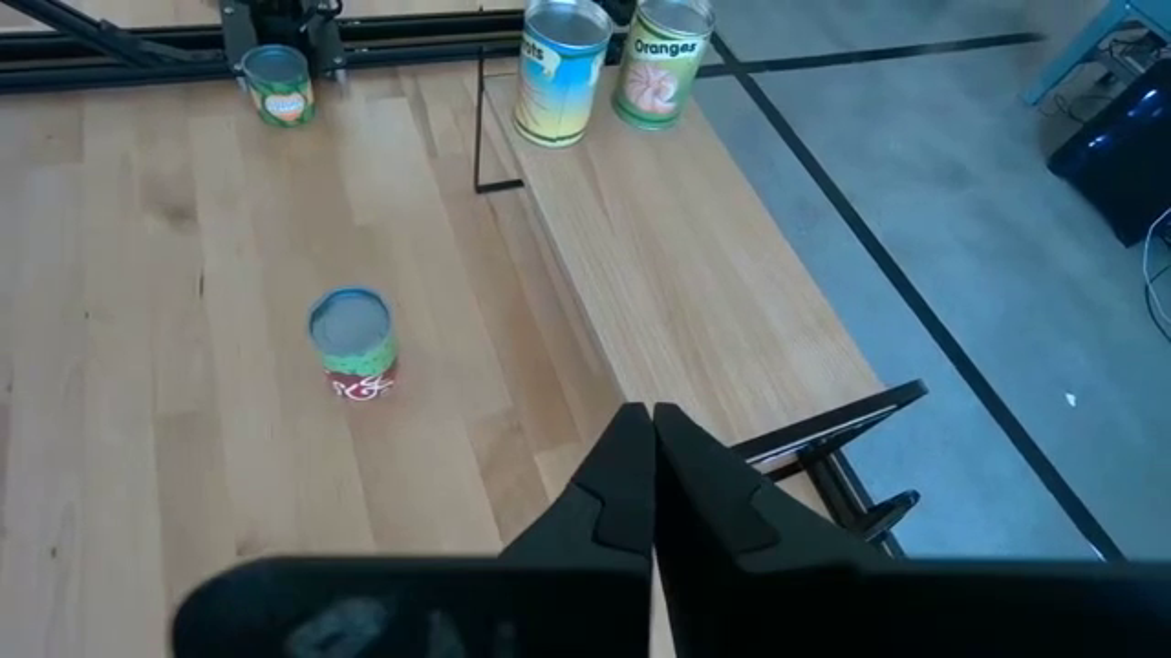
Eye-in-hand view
Not the length, the width: how wide is the green-labelled can @ [275, 63]? (in centimetres)
Answer: about 6.2cm
What is the direct line distance between the cylindrical silver-topped can @ [562, 39] and the green-labelled can @ [275, 63]? (in centimetres)
Answer: about 38.1cm
Could you tell me how long the green-labelled can @ [275, 63] is in the real world? (in centimetres)
Answer: about 8.7cm
